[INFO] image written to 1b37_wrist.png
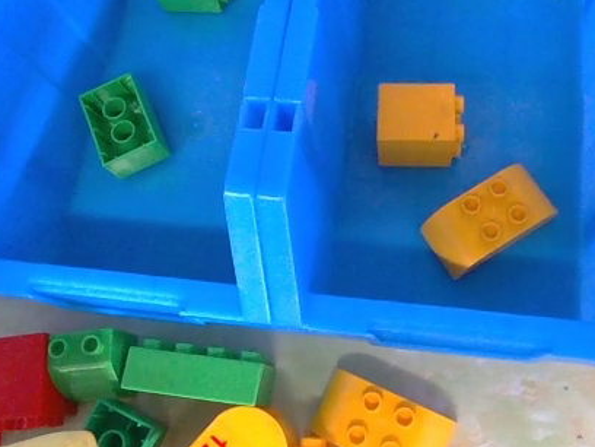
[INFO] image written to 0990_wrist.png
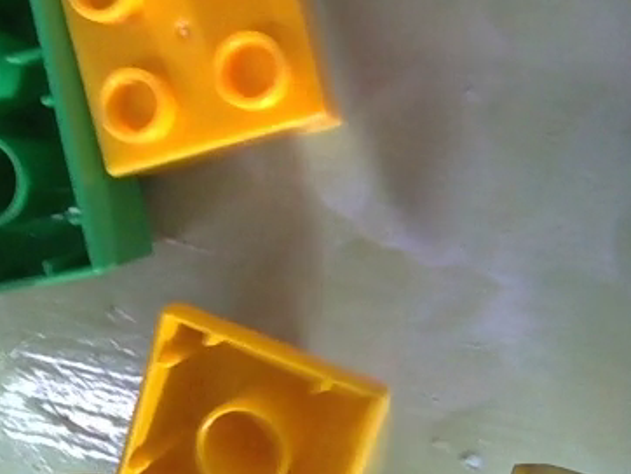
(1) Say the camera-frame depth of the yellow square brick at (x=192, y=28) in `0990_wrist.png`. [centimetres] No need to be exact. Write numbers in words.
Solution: nine centimetres
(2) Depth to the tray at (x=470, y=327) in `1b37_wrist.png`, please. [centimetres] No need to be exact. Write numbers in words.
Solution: twenty-two centimetres
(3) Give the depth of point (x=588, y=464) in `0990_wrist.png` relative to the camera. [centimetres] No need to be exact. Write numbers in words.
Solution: eleven centimetres
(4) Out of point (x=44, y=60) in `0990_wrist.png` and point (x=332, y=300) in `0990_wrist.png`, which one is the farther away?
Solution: point (x=332, y=300) in `0990_wrist.png`
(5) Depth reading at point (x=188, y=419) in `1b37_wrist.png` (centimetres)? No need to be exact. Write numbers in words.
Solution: twenty-nine centimetres
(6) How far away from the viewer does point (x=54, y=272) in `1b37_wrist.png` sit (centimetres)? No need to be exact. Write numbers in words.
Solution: twenty-six centimetres
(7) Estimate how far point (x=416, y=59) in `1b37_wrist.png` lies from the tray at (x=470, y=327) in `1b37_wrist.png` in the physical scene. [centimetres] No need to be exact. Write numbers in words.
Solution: seventeen centimetres
